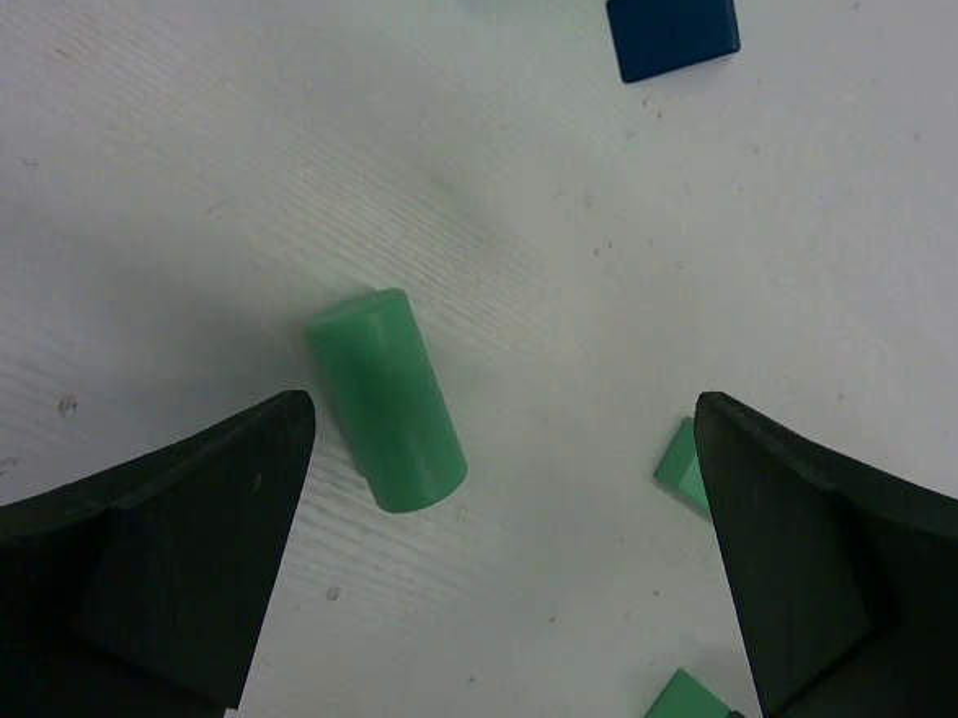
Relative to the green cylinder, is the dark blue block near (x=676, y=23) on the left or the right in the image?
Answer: right
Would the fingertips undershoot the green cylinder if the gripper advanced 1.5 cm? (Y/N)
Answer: Y
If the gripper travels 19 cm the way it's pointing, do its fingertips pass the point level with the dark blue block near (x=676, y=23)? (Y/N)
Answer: Y
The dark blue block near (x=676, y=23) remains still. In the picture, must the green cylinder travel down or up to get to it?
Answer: up
